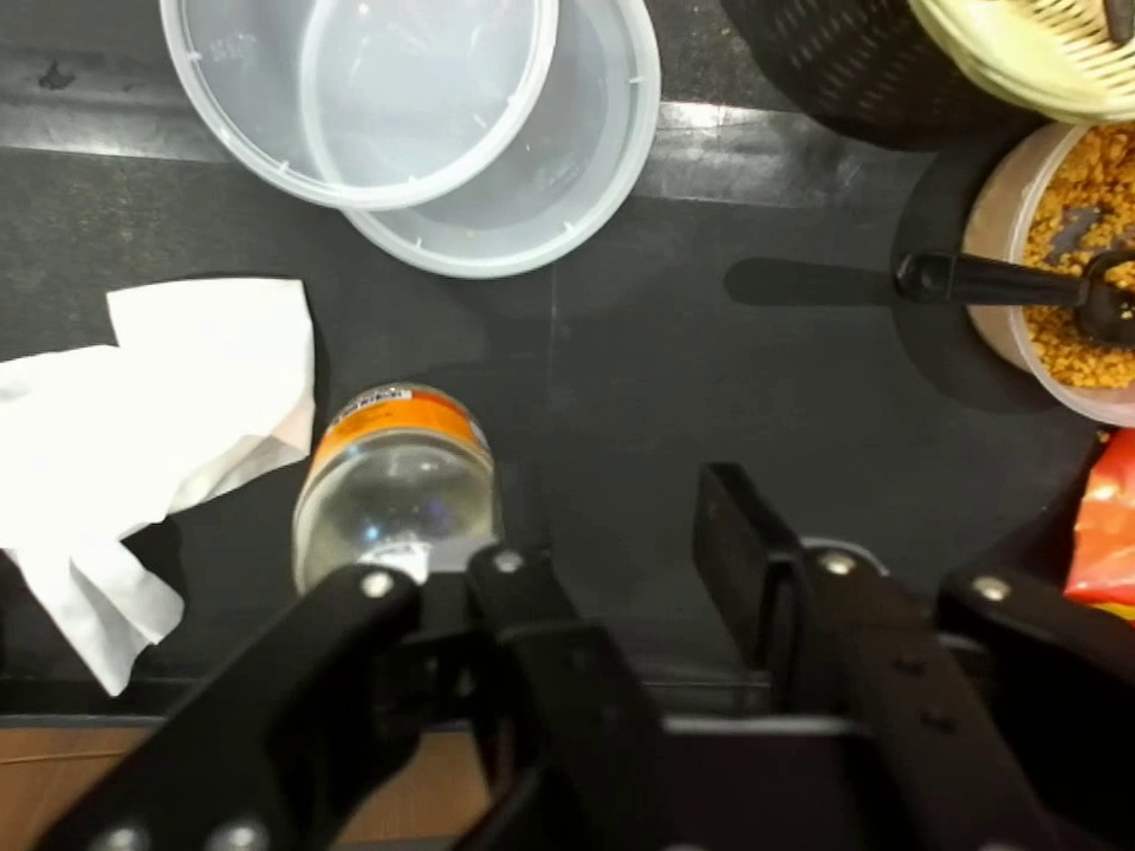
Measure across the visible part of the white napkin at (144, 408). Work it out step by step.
Real span ≈ 12.9 cm
Endpoints: (15, 563), (252, 279)
Apparent span = √((252 - 15)² + (563 - 279)²) = 370 px
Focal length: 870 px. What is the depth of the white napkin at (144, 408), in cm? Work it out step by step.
Depth = focal length × real span / apparent span = 870 × 12.9 / 370 = 30.3 cm
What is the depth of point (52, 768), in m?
0.377
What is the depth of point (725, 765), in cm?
8.3
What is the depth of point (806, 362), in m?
0.324
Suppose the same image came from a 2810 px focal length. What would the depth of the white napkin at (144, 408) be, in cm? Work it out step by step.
Depth = focal length × real span / apparent span = 2810 × 12.9 / 370 = 98.0 cm
